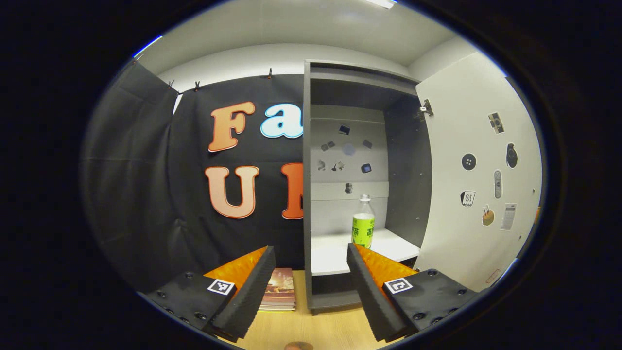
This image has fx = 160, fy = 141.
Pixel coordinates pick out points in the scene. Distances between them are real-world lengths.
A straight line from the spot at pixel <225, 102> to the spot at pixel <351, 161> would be 83.7 cm long.
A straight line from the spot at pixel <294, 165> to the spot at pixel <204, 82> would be 103.2 cm long.
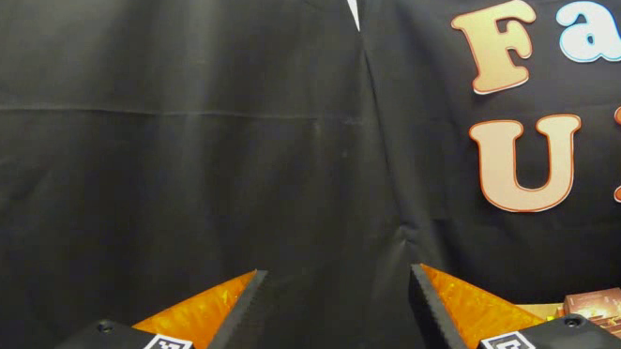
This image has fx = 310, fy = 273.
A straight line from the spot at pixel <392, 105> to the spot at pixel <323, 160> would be 40.7 cm long.
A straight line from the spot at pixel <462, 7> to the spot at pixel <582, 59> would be 44.5 cm long.
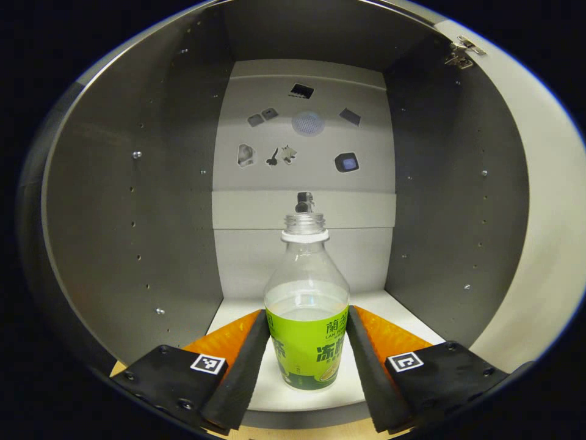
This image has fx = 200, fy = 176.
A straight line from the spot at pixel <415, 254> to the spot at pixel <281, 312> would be 28.4 cm long.
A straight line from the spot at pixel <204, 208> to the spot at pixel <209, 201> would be 2.6 cm long.
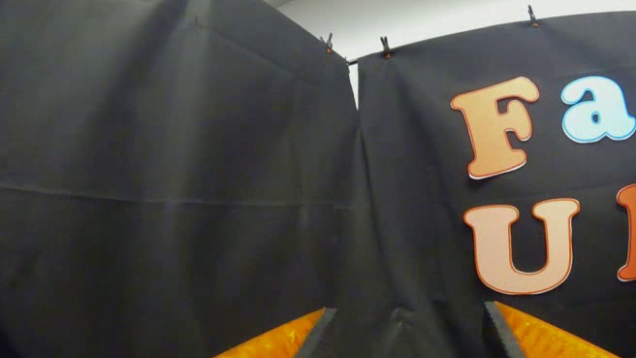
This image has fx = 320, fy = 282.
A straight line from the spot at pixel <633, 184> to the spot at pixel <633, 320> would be 46.5 cm long.
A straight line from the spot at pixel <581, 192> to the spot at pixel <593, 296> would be 35.2 cm long.
